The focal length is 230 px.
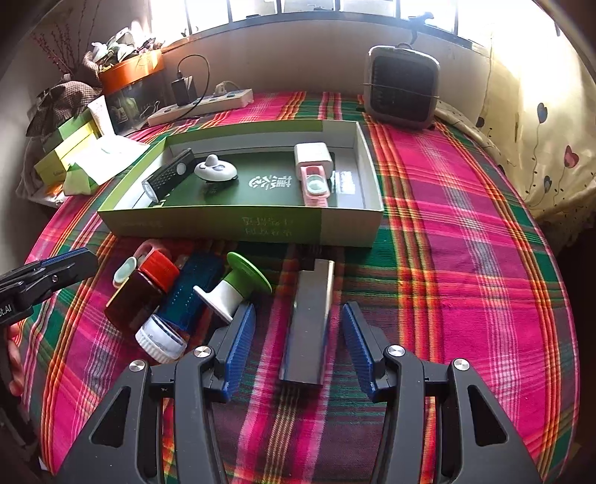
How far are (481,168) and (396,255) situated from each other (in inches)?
9.52

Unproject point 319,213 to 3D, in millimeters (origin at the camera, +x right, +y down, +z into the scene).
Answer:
(13, -22, 134)

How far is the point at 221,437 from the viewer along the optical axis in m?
0.084

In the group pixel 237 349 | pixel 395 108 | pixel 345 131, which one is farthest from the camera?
pixel 395 108

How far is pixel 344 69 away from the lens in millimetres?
405

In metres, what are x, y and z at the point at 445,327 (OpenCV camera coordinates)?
(0.092, 0.048, 0.114)

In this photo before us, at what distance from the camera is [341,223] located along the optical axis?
0.140 m

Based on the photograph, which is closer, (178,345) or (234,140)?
(178,345)

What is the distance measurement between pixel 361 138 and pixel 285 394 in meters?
0.212

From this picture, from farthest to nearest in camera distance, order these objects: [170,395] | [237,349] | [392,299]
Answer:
[392,299]
[237,349]
[170,395]

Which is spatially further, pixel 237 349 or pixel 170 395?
pixel 237 349

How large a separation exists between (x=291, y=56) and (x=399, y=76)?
1.043 ft

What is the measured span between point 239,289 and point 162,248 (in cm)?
7.5

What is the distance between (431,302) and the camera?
0.126 meters

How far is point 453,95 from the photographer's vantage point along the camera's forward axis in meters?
0.351

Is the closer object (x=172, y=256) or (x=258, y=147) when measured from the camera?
(x=172, y=256)

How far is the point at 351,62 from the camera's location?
0.387 m

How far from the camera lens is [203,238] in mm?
166

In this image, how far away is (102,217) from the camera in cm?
15.6

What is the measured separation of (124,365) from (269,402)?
0.335 feet

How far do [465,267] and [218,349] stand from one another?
171 mm

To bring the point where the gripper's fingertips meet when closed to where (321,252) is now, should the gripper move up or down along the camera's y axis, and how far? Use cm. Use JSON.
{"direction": "up", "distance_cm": 3.5}

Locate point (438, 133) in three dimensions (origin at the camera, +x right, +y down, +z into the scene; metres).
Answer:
(0.243, -0.199, 0.299)

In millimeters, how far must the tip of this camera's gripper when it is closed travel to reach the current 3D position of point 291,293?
14

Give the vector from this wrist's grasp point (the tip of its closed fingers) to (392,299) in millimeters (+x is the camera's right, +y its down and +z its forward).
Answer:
(58, -6, 1)

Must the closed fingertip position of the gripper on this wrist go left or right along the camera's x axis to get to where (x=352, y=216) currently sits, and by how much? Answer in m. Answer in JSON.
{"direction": "right", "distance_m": 0.032}

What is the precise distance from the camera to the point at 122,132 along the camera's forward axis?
455mm
